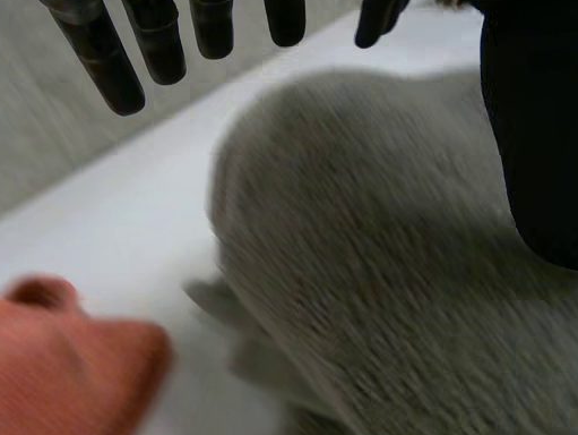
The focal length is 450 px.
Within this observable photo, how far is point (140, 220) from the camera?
0.369 m

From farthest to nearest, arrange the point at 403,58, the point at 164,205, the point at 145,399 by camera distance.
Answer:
the point at 403,58
the point at 164,205
the point at 145,399

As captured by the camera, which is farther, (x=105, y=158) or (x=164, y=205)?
(x=105, y=158)

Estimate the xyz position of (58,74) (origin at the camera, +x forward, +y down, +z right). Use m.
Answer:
(0.568, -0.183, -0.294)

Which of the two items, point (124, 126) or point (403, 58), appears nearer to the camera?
point (403, 58)

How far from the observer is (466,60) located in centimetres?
40.4

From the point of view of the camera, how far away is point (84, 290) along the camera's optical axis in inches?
11.89

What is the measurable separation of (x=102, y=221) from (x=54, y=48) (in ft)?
0.976

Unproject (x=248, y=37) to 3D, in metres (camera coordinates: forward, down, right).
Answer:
(0.741, -0.301, -0.068)

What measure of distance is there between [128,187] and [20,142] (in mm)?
205

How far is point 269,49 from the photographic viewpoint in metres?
0.771

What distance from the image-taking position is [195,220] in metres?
0.331

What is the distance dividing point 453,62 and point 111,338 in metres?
0.373

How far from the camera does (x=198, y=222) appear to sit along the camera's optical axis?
32.5cm

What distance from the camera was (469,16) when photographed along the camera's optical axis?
0.522 metres

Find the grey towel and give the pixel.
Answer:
(436, 312)

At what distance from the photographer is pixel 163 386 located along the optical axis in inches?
7.95
